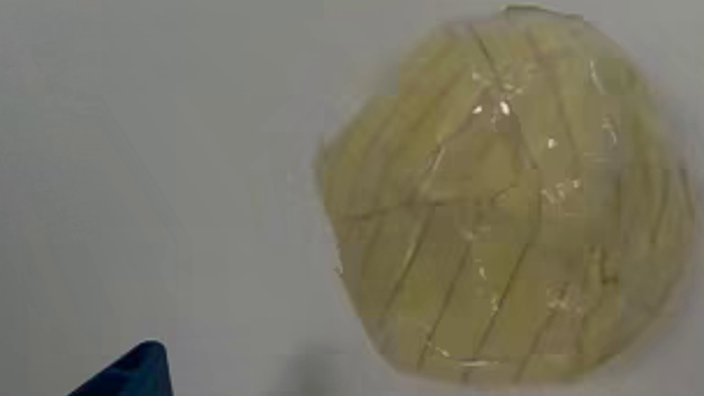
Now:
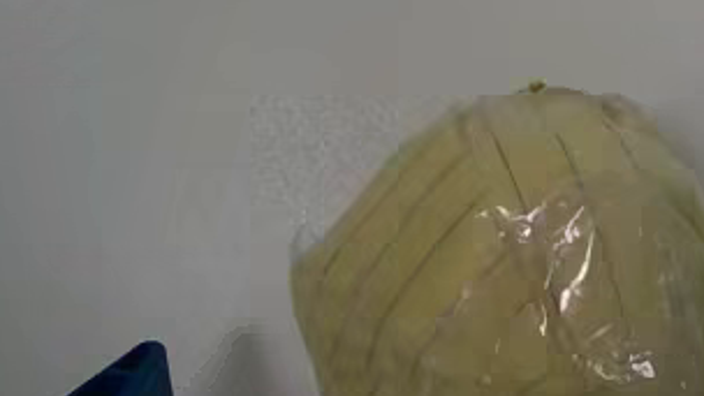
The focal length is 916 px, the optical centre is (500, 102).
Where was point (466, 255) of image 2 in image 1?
[450, 110]
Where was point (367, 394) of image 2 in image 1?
[374, 231]
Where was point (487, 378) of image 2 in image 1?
[466, 196]
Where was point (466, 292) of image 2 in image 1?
[450, 135]
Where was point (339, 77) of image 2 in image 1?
[357, 35]
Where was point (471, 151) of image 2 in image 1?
[456, 43]
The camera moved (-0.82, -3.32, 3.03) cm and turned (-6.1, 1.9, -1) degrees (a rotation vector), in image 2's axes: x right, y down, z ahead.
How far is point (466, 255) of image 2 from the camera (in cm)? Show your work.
Match in image 1: (450, 110)
Lens distortion: small
With the camera's turn undone = (450, 110) rotated by (6.1, -1.9, 1) degrees = (420, 11)
Parallax in y = 11 - 255 = -244 px
Pixels from centre = 11 - 102 = -91 px
Depth = (focal length * move down - pixels from centre * move ahead) / parallax = (916 * (-3.32) - (-91) * 3.03) / (-244) = (-3041.12 - (-275.73)) / (-244) = -2765.39 / (-244) = 11.3 cm
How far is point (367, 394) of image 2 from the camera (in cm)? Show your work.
Match in image 1: (374, 231)
Lens distortion: small
With the camera's turn undone = (374, 231) rotated by (6.1, -1.9, 1) degrees = (343, 131)
Parallax in y = 131 - 394 = -263 px
Pixels from centre = 131 - 102 = 29 px
Depth = (focal length * move down - pixels from centre * move ahead) / parallax = (916 * (-3.32) - 29 * 3.03) / (-263) = (-3041.12 - 87.87) / (-263) = -3128.99 / (-263) = 11.9 cm
